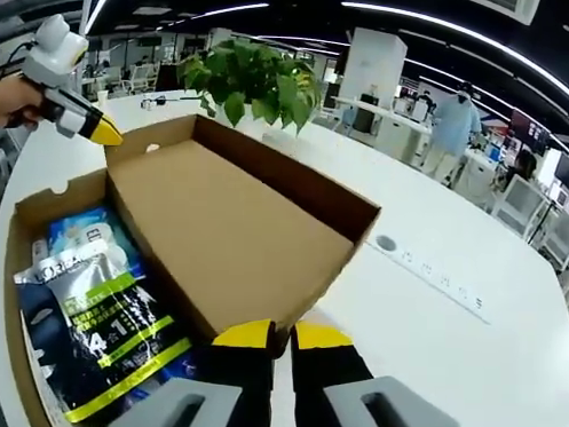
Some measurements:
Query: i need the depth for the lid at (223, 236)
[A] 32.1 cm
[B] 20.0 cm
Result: B
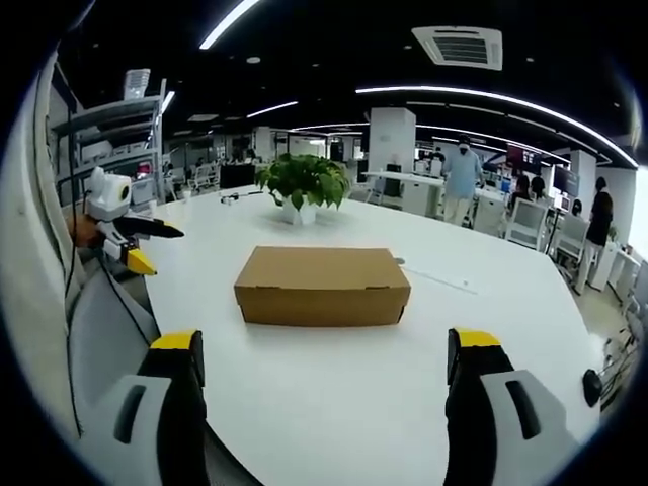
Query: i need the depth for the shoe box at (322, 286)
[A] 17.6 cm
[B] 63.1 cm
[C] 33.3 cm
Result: C
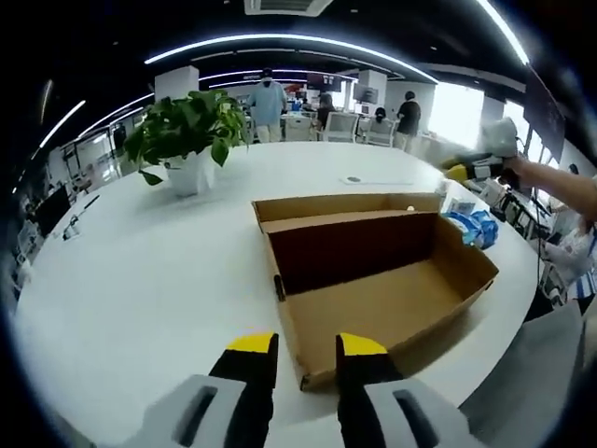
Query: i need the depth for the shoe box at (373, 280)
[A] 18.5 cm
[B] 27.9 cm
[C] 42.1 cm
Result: B
